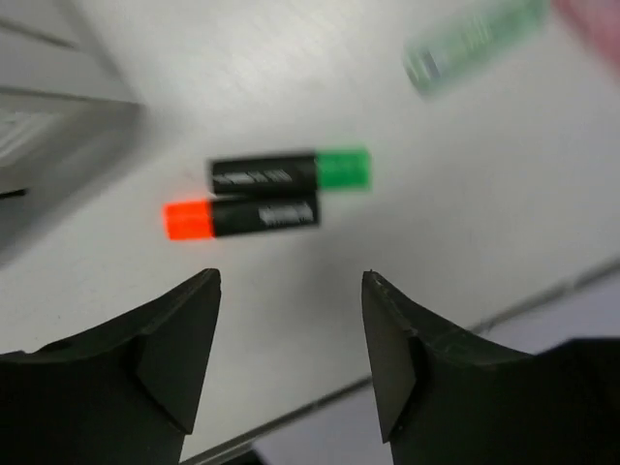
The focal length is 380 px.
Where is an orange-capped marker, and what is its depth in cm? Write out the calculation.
Pixel: (199, 218)
Edges: (165, 221), (319, 213)
Span in the image = √((319 - 165)² + (221 - 213)²) = 154 px
Real span ≈ 10.3 cm
Depth = focal length · real span / span in the image = 380 · 10.3 / 154 = 25.4 cm
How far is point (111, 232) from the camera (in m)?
0.277
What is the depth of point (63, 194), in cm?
27.1
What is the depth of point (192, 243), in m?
0.276
